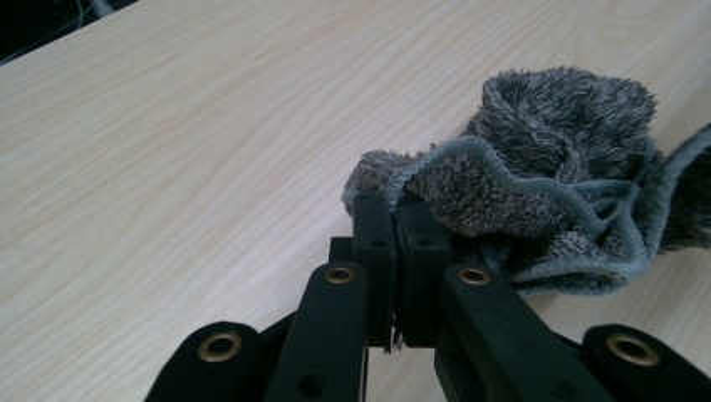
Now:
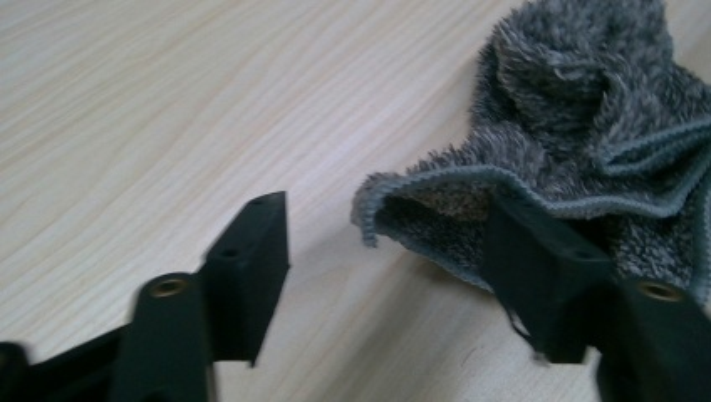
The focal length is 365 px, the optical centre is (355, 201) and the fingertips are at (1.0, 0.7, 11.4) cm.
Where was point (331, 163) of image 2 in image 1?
[333, 219]
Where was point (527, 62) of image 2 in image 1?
[507, 120]
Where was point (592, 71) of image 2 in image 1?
[559, 143]
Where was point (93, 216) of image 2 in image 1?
[116, 268]
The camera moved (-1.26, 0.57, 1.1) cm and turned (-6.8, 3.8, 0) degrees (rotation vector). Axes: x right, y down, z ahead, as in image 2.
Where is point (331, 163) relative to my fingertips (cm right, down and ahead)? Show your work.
Match in image 1: (333, 219)
Lens distortion: small
With the camera's turn undone = (333, 219) rotated by (6.8, -3.8, 0) degrees = (309, 176)
Disparity in x = 309 − 331 = -22 px
Pixels from centre = 309 − 355 = -46 px
Depth = (focal length × move right − pixels from centre × move ahead) / disparity = (365 × (-1.26) − (-46) × 1.1) / (-22) = (-459.9 − (-50.6)) / (-22) = -409.3 / (-22) = 18.6 cm
Right of the camera = (x − centre x) × depth / focal length = (331 − 355) × 18.6 / 365 = -1.2 cm
Down from the camera = (y − centre y) × depth / focal length = (163 − 201) × 18.6 / 365 = -1.9 cm
Offset = (right, down, depth) − fingertips = (-1.2, -1.9, 18.6) − (1.0, 0.7, 11.4) = (-2.2, -2.6, 7.2) cm
Is that point where the fingertips would close? no
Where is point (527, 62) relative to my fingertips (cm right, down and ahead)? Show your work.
Match in image 1: (507, 120)
Lens distortion: small
With the camera's turn undone = (507, 120) rotated by (6.8, -3.8, 0) degrees = (484, 76)
Disparity in x = 484 − 527 = -43 px
Pixels from centre = 484 − 355 = 129 px
Depth = (focal length × move right − pixels from centre × move ahead) / disparity = (365 × (-1.26) − 129 × 1.1) / (-43) = (-459.9 − 141.9) / (-43) = -601.8 / (-43) = 14.0 cm
Right of the camera = (x − centre x) × depth / focal length = (527 − 355) × 14.0 / 365 = 6.6 cm
Down from the camera = (y − centre y) × depth / focal length = (62 − 201) × 14.0 / 365 = -5.3 cm
Offset = (right, down, depth) − fingertips = (6.6, -5.3, 14.0) − (1.0, 0.7, 11.4) = (5.6, -6.0, 2.6) cm
Is that point where the fingertips would close? no
